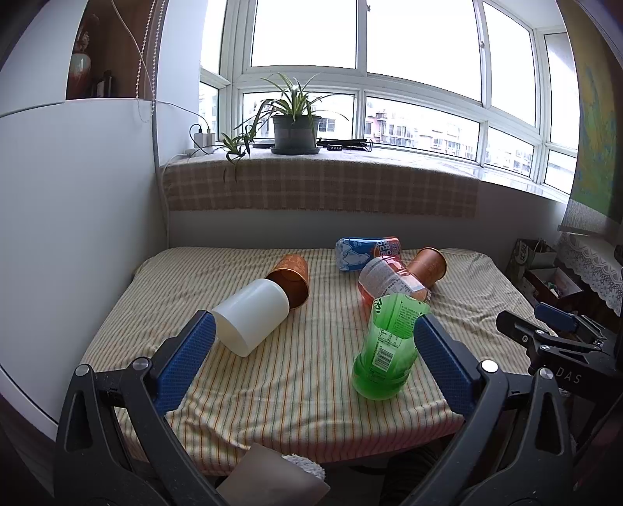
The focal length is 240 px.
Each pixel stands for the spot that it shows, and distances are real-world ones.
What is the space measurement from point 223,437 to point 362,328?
0.242m

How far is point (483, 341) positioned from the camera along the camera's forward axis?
0.290m

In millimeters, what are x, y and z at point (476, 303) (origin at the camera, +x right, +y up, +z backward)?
(310, -107, -367)

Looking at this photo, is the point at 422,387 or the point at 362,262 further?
the point at 362,262

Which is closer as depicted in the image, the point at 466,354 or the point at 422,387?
the point at 466,354

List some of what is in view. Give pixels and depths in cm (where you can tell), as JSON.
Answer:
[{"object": "green cut bottle cup", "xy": [385, 350], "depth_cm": 18.9}, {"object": "white wall panel", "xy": [78, 233]}, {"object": "copper cup", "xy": [292, 278], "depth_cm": 36.8}, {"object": "striped tablecloth", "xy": [295, 373], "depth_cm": 26.1}, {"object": "potted plant", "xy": [294, 129], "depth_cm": 60.6}, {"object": "white cup", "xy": [251, 320], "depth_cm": 26.9}]

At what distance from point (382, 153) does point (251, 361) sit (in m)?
0.871

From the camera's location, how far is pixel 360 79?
3.450 feet

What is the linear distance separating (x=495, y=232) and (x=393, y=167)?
459 mm

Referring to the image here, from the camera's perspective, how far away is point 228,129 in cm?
112.2

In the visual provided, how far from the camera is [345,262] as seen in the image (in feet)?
1.451

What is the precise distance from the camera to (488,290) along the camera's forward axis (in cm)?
40.0

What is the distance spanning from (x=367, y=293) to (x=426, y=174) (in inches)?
16.20

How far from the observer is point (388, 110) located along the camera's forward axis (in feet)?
3.835

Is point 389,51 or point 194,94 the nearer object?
point 194,94

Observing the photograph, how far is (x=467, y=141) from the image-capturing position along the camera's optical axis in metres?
1.233

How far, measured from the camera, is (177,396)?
2.67 inches

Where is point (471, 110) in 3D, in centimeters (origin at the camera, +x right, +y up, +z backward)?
(101.5, 87.0, -109.3)
